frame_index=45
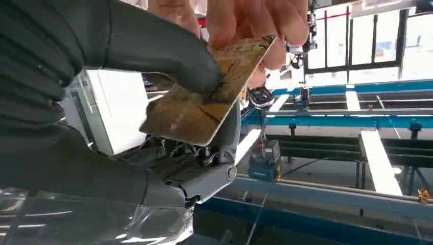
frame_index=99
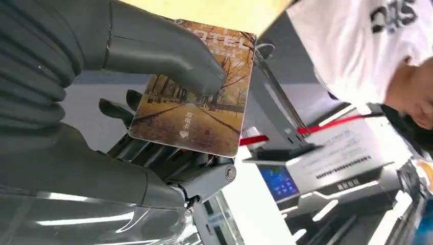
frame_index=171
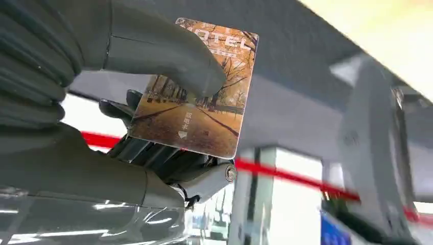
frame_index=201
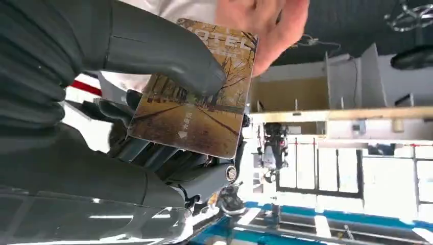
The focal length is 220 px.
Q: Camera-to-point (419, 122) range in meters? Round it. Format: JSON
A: {"answer_m": 2.3}
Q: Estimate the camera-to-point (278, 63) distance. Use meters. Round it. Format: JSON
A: {"answer_m": 3.0}
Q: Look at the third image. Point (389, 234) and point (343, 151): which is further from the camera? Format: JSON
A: {"answer": "point (343, 151)"}
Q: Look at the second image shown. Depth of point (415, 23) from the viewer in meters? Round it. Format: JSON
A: {"answer_m": 0.6}
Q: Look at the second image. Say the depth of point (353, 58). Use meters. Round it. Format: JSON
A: {"answer_m": 0.5}
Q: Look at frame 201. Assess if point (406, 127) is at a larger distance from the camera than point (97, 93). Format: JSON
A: {"answer": true}
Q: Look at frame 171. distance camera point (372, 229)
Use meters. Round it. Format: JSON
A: {"answer_m": 1.0}
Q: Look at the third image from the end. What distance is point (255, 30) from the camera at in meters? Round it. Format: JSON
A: {"answer_m": 0.5}
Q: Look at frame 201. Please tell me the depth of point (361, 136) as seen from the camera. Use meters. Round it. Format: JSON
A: {"answer_m": 2.5}
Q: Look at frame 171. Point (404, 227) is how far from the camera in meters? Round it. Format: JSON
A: {"answer_m": 1.1}
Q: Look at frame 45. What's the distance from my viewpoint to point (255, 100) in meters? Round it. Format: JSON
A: {"answer_m": 2.1}
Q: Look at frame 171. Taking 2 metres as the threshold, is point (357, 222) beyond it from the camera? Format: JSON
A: {"answer": false}
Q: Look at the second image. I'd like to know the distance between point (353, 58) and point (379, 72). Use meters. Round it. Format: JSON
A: {"answer_m": 0.1}
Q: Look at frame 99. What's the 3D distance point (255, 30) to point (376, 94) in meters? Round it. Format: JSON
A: {"answer_m": 0.4}
